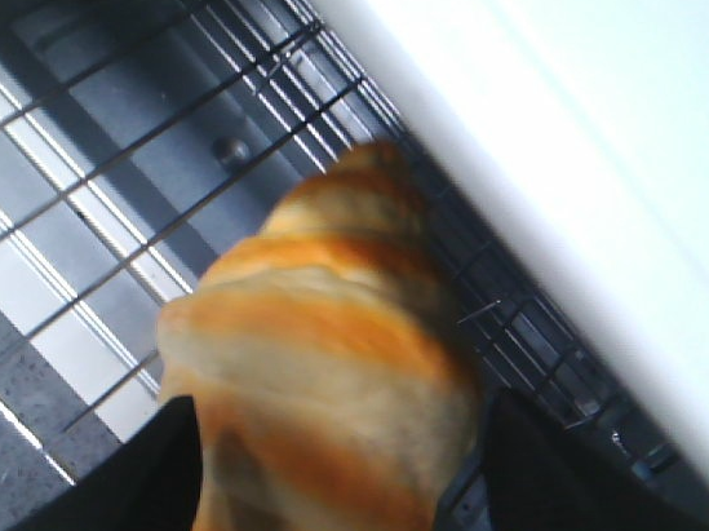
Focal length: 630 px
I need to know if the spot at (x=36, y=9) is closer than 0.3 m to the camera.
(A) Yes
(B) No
A

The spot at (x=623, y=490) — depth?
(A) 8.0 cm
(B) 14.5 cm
A

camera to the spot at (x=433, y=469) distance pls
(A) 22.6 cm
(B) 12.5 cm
B

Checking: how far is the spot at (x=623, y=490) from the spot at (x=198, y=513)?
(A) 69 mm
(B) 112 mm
A

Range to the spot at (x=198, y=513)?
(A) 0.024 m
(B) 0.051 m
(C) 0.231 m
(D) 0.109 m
D

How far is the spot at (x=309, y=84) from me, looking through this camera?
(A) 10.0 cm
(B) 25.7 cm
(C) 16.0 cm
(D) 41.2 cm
B

